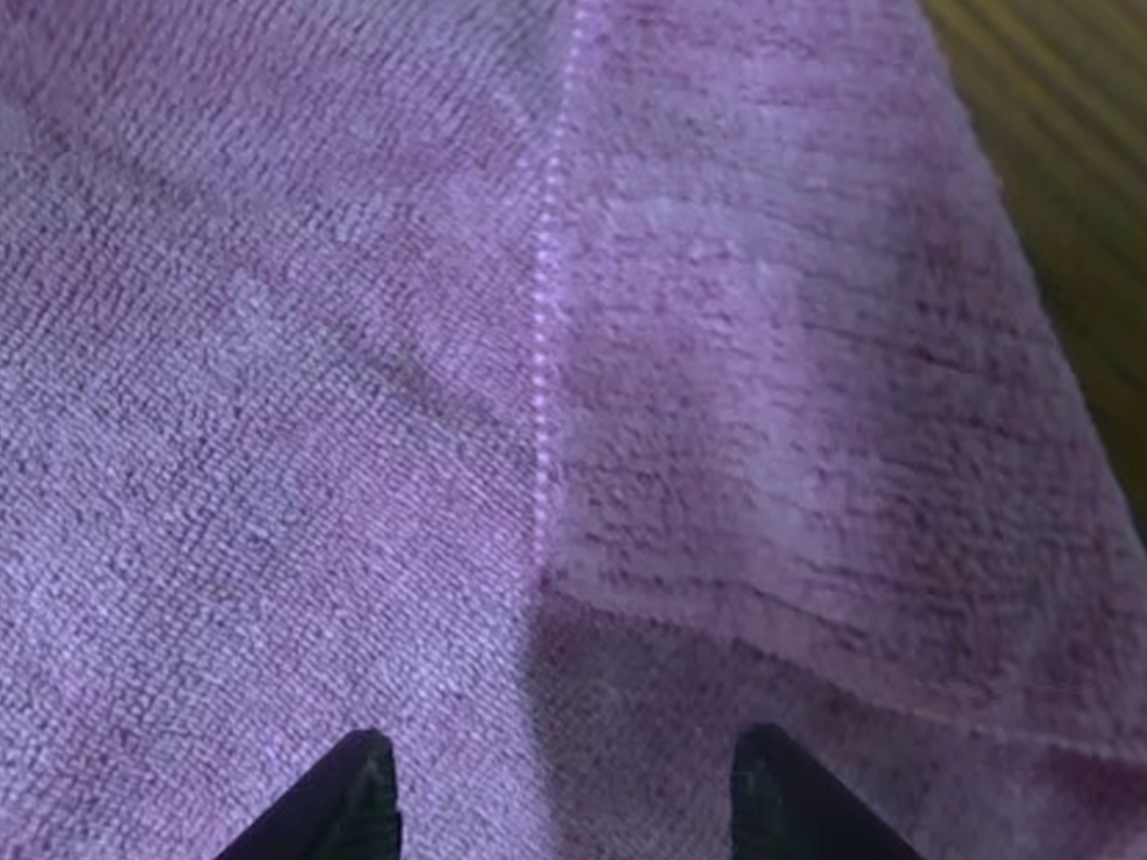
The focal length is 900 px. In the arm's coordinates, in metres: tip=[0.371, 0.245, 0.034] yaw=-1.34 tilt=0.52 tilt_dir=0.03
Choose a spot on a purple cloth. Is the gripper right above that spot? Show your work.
Purple cloth: pixel (349, 349)
Spot straight below the gripper: (519, 715)
Error right in the image ≈ -0.028 m
Error up in the image ≈ 0.057 m
Image right, in the arm's axes = (cos(yaw), sin(yaw)) = (cos(-1.34), sin(-1.34)) = (0.229, -0.973)
Image up, in the arm's axes = (-sin(yaw), cos(yaw)) = (0.973, 0.229)
Move = error right × image right + error up × image up = -0.028 × (0.229, -0.973) + 0.057 × (0.973, 0.229) = (0.049, 0.040) m
Goal = tip + move = (0.371, 0.245) + (0.049, 0.040) = (0.420, 0.285) m
Length of the move = √(0.049² + 0.040²) = 0.063 m
Lined up (within 0.02 m)? 0.063 ≥ 0.02, so no
